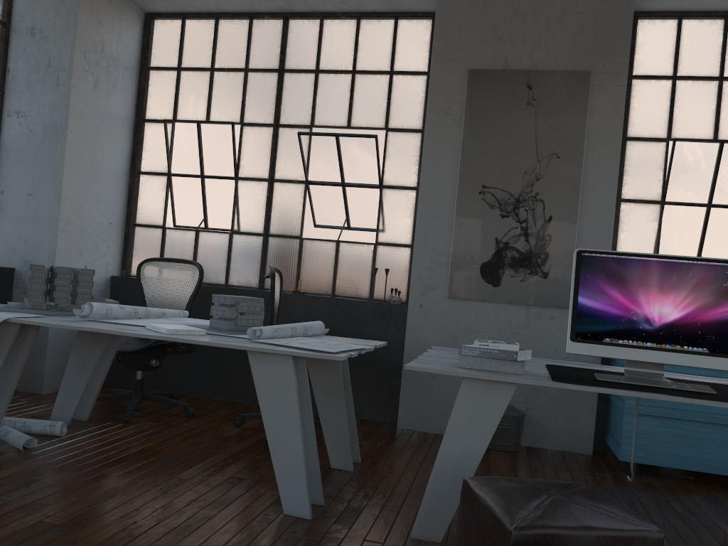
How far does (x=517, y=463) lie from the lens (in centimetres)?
390

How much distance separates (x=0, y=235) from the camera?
4.70m

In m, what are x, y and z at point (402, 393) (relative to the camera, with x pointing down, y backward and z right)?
(0.75, -4.58, 0.28)

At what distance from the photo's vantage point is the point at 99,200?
198 inches

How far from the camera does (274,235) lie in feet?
16.8

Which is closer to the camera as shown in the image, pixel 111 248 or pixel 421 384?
pixel 421 384

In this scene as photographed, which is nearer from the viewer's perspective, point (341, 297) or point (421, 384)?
point (421, 384)

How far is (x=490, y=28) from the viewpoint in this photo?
4.50m

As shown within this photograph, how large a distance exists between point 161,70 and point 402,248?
2601 mm

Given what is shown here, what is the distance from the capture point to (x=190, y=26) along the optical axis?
534 cm

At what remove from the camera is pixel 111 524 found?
239cm

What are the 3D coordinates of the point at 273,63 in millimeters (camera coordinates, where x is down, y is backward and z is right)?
(-1865, -5179, -745)

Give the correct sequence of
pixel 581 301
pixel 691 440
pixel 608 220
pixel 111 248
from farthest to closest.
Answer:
pixel 111 248, pixel 608 220, pixel 691 440, pixel 581 301

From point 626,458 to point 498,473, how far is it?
868 millimetres

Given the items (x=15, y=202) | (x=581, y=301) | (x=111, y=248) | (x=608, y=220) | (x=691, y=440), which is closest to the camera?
(x=581, y=301)

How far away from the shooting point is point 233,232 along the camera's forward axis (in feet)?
17.1

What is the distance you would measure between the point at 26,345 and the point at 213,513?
1.34m

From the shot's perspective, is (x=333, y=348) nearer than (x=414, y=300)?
Yes

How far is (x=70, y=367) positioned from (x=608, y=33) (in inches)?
163

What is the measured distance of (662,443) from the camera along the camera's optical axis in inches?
150

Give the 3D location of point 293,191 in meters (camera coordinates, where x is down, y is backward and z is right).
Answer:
(-0.80, -5.12, -0.57)

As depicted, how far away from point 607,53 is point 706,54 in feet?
2.58

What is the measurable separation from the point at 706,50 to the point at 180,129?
4030mm
